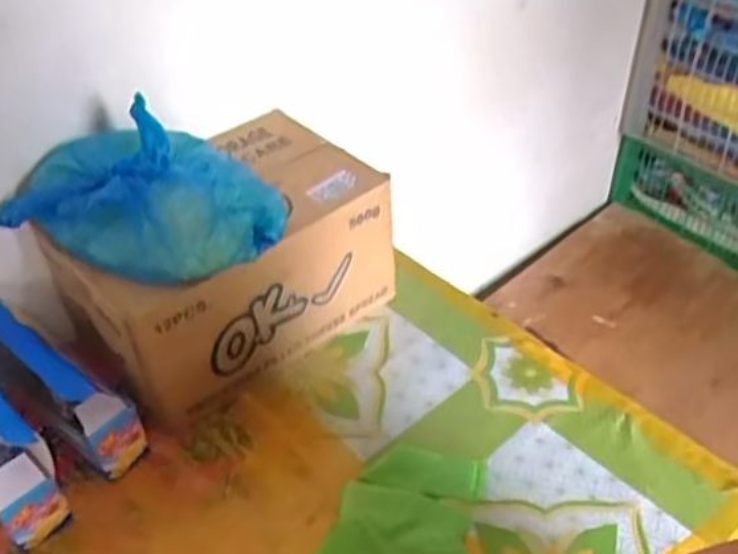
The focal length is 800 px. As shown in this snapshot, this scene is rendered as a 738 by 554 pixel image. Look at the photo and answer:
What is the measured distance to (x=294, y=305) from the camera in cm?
76.4

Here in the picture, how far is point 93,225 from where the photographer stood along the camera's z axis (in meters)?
0.669

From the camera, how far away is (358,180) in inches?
30.76

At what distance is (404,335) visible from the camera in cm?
83.0

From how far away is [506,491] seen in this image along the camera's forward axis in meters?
0.693

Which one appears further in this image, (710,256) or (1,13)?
(710,256)

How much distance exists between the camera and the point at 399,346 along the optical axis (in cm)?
81.4

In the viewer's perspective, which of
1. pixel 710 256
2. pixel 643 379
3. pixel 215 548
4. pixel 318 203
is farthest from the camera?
pixel 710 256

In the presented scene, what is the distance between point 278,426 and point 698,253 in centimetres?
106.3

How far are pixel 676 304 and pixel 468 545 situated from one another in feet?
2.800

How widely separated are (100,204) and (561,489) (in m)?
0.454

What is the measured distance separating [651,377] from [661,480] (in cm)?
54.2

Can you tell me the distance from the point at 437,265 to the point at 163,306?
148.3 cm

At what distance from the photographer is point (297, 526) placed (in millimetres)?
654

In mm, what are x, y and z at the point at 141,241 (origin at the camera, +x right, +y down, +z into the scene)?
(-183, -28, 661)

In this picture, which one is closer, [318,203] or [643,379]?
[318,203]

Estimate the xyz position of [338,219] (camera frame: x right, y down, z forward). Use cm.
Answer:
(-2.8, -5.4, 76.0)

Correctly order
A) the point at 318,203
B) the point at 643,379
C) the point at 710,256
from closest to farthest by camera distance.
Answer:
the point at 318,203 < the point at 643,379 < the point at 710,256

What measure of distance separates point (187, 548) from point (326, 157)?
0.393 meters

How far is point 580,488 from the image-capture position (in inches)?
26.75

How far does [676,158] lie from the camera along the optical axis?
1.501 m

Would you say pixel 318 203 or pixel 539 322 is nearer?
pixel 318 203

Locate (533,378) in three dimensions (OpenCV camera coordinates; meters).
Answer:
(0.163, 0.100, 0.786)
